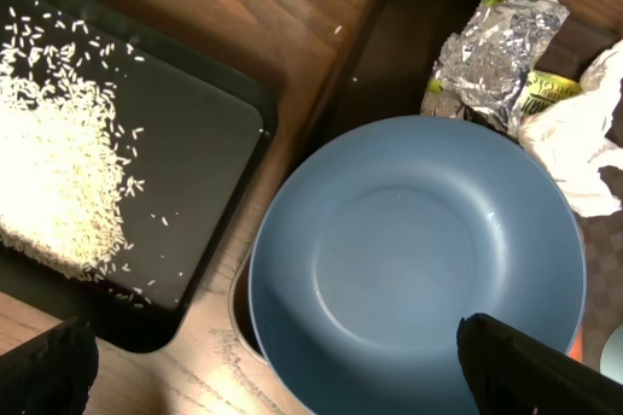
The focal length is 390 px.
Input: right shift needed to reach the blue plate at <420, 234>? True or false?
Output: true
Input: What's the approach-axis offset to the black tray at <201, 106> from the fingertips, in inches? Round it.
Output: Only counting the approach direction, the black tray at <201, 106> is forward of the fingertip plane by 8 inches.
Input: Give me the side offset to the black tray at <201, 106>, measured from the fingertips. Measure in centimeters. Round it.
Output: Seen from the wrist camera, the black tray at <201, 106> is offset from the fingertips by 5 centimeters to the left.
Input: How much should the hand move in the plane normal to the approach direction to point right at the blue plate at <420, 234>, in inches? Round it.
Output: Aligning the claw with the blue plate at <420, 234> in the gripper frame takes 4 inches to the right and 3 inches down.
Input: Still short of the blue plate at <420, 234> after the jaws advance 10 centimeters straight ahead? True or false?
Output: true
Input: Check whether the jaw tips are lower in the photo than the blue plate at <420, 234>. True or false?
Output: True.
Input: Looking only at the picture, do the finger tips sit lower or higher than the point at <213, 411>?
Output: The finger tips are higher in the picture.
